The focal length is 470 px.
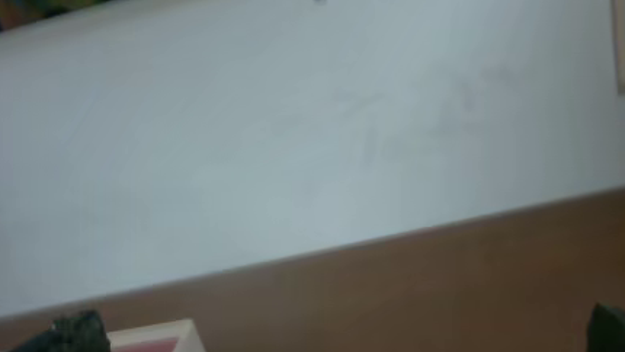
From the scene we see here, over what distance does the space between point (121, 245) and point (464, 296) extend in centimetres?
47.9

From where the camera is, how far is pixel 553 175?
2.026 feet

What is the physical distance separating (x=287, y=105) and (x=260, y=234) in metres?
0.189

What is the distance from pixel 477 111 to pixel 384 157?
134 mm

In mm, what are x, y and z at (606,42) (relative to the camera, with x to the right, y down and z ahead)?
(364, -164, 557)

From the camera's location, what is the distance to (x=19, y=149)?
659mm

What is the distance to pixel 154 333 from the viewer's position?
0.420m

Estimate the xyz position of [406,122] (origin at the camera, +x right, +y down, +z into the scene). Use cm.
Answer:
(12.3, -6.9, 60.9)

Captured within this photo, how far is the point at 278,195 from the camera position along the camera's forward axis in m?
0.654

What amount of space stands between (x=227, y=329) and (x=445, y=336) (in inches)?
10.08

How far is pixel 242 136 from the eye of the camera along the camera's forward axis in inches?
24.86

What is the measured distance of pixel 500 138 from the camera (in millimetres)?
606

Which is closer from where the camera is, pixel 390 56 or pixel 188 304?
pixel 390 56

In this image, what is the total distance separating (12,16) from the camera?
0.609m

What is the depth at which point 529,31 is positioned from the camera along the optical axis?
1.838ft

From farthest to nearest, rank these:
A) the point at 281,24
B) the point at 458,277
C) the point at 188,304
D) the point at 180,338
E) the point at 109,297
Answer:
the point at 109,297
the point at 188,304
the point at 281,24
the point at 458,277
the point at 180,338

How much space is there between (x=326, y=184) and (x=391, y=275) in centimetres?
15.0

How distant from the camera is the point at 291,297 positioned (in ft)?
1.955

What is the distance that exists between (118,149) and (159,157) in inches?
2.21

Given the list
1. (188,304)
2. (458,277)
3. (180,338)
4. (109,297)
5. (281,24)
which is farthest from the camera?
(109,297)

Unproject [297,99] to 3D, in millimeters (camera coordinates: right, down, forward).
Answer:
(-19, -99, 610)

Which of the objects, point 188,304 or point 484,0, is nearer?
point 484,0

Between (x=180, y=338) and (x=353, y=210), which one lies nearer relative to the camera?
(x=180, y=338)
